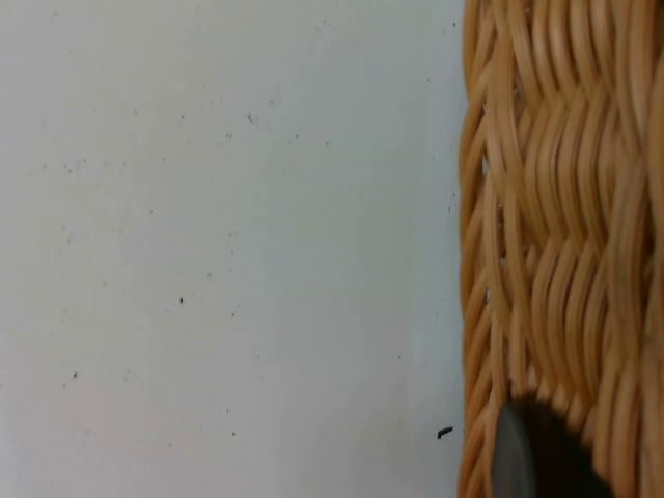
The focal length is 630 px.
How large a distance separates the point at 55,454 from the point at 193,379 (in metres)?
0.043

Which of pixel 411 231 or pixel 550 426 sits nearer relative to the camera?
pixel 550 426

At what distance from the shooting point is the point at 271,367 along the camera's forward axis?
0.696 ft

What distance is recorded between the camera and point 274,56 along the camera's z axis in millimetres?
203

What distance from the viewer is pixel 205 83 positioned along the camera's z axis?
19.2 centimetres

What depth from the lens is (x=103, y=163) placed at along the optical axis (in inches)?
7.04

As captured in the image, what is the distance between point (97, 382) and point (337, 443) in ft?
0.289

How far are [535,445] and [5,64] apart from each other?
15.4 centimetres

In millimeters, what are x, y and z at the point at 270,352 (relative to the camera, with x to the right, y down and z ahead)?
(-22, 30, 211)

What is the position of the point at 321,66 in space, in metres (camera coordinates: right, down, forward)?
(-0.005, -0.064, 0.212)

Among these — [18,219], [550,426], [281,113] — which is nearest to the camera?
[550,426]

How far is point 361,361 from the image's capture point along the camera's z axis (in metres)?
0.232

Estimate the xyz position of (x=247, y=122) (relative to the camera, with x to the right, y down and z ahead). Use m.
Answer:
(-0.028, -0.043, 0.200)

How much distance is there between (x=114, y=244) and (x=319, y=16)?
99 millimetres

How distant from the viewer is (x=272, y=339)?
211 millimetres

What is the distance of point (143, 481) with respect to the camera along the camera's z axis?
19.4 cm

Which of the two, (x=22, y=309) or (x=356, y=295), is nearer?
(x=22, y=309)

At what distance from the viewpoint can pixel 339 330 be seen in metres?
0.225

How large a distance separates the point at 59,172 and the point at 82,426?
0.072 metres

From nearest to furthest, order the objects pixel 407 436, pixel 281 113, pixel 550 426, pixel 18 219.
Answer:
pixel 550 426 < pixel 18 219 < pixel 281 113 < pixel 407 436

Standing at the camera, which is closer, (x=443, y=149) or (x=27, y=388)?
(x=27, y=388)

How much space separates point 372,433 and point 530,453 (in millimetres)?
149

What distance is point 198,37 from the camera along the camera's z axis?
190mm
